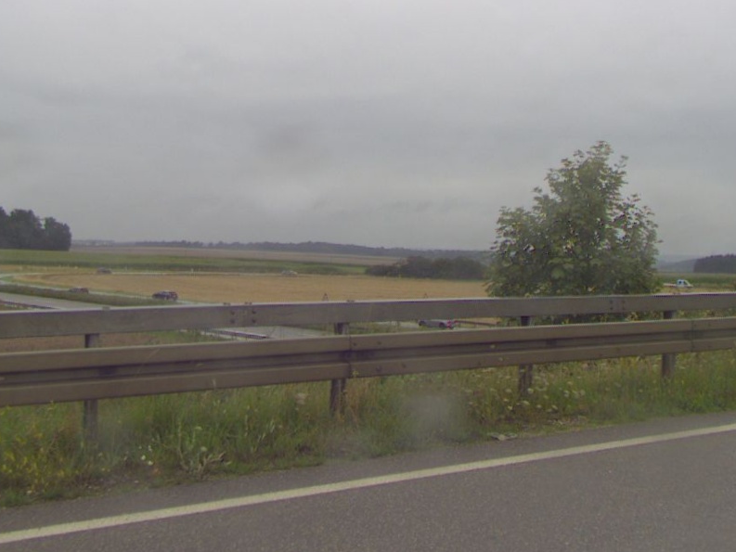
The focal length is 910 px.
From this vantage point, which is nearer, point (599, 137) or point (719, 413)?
point (719, 413)

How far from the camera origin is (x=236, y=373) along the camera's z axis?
240 inches

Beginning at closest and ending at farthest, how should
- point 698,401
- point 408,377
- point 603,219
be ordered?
point 408,377 → point 698,401 → point 603,219

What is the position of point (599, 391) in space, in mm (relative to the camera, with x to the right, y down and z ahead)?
(2000, 960, 8382)

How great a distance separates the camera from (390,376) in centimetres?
776

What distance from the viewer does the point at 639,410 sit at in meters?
8.08

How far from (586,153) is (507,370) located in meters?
9.14

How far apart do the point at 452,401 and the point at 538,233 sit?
9181 mm

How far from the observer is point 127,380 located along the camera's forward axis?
18.3 ft

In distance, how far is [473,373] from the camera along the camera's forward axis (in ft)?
26.9

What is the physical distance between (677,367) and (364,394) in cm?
390

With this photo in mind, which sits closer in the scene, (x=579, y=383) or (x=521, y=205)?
(x=579, y=383)

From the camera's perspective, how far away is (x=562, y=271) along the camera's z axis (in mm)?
15487

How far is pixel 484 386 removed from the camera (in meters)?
7.91

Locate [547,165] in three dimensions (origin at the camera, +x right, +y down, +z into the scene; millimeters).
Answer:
(3200, -1941, 16997)

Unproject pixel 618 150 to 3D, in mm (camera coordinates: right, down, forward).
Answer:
(4400, -2165, 16805)

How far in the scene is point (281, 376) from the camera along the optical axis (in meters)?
6.43

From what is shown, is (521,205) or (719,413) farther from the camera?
(521,205)

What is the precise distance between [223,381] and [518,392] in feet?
9.82

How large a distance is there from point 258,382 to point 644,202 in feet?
39.4

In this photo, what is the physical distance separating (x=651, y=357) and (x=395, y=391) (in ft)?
13.9

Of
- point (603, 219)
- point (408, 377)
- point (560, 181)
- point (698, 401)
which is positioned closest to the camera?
point (408, 377)

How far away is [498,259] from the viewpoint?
1619cm
